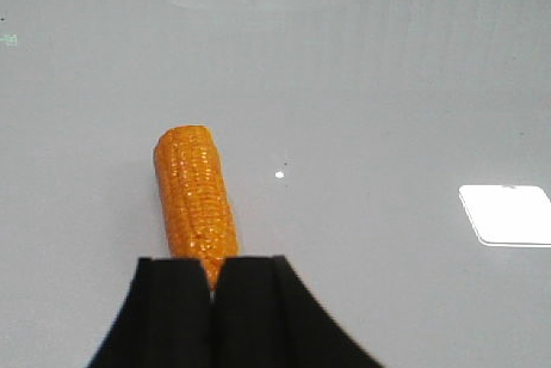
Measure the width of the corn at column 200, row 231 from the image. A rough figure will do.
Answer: Something like 4 cm.
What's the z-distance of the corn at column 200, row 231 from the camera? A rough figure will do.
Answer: About 32 cm from the camera.
